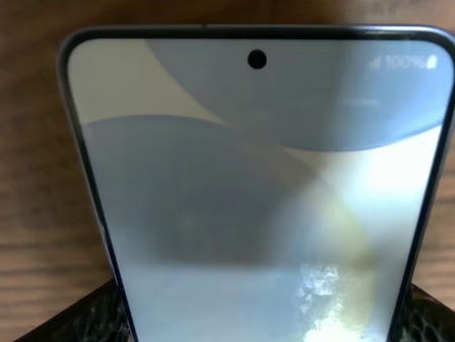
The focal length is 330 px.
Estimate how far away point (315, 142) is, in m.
0.064
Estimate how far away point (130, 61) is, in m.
0.058
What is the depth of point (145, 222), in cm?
7.5
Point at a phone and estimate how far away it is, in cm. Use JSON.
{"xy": [267, 202], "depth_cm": 7.1}
